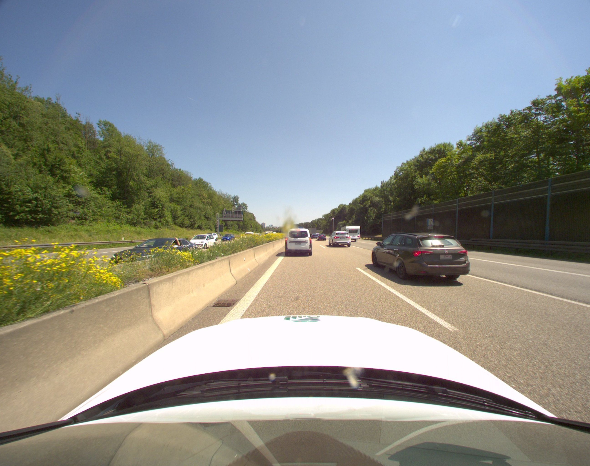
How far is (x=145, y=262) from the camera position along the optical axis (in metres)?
4.82

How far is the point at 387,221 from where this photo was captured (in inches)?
1565

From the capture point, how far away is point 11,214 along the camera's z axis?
22.1 m

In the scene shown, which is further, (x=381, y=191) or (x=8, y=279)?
(x=381, y=191)

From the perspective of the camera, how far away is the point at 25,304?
1.85 m

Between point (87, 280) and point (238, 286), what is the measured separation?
411 centimetres

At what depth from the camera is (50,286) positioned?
2083mm

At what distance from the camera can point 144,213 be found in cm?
4469

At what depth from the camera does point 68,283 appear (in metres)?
2.27

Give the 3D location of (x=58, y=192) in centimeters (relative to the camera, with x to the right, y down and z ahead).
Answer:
(-2693, -436, 2470)

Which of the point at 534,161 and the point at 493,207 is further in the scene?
the point at 534,161

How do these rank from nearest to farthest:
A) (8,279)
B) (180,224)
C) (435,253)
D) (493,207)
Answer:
1. (8,279)
2. (435,253)
3. (493,207)
4. (180,224)

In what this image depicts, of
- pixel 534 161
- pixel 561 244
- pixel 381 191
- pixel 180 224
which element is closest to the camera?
pixel 561 244

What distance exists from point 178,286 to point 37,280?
199 cm

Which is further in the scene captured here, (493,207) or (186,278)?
(493,207)

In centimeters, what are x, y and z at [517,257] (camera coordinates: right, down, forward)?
(1264, 145, 1281)

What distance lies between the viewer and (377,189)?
7360 centimetres

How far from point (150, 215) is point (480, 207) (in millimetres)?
53766

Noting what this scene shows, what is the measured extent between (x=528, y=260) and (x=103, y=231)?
42913 mm

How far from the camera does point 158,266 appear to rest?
4.82 meters

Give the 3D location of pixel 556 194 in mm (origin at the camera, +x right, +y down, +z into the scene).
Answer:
(15709, -2250, 13495)

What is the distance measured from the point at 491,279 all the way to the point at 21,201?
37823 mm

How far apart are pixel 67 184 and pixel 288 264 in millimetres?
37737
